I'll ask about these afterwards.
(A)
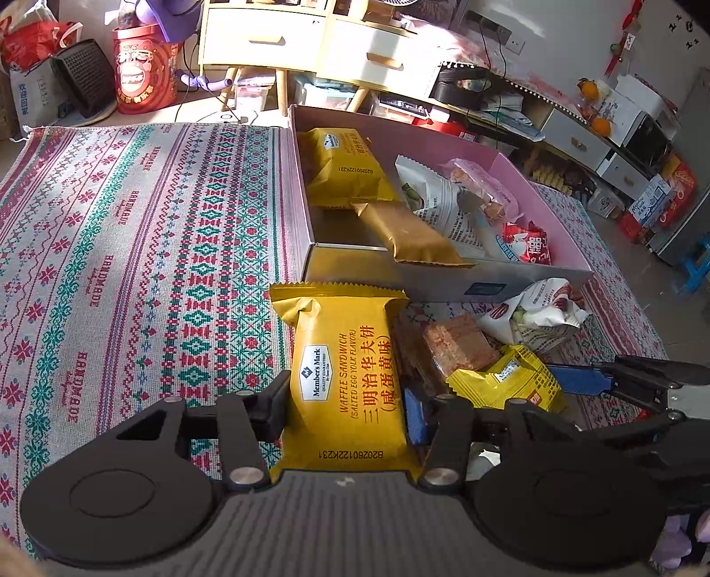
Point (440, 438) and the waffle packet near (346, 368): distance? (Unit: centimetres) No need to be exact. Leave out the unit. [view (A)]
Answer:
6
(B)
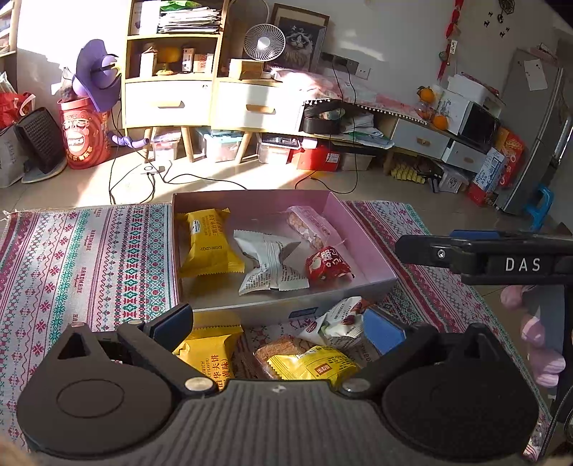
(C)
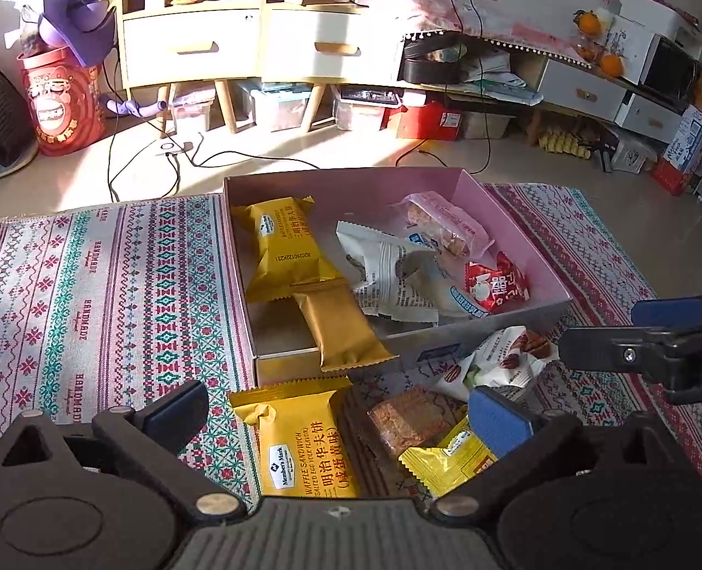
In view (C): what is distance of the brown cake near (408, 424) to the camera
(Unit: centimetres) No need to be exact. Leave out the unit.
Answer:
23
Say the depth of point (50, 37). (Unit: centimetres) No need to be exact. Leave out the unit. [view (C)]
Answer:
72
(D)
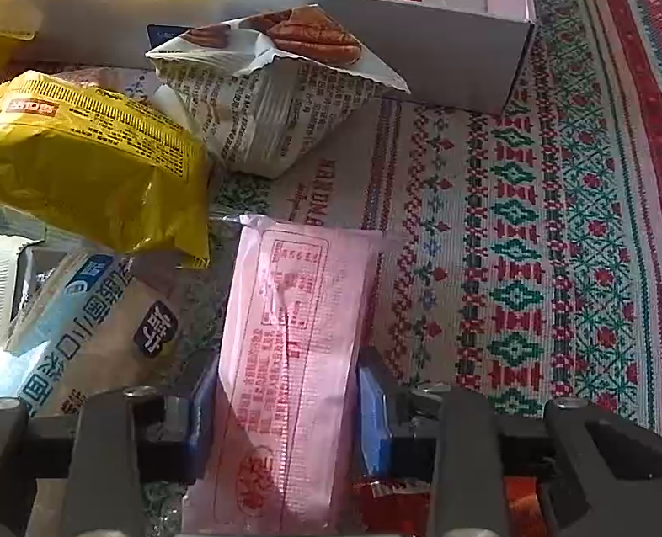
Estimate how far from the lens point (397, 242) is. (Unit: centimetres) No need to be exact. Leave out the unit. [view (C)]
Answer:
30
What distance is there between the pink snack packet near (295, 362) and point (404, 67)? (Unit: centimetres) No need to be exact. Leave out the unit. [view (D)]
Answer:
13
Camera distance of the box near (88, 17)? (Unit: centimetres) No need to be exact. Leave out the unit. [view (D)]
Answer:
22
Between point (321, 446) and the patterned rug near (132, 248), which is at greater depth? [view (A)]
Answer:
patterned rug near (132, 248)
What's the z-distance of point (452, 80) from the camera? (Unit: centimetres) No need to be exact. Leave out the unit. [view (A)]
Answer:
91
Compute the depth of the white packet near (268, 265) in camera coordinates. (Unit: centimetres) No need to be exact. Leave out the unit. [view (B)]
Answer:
27
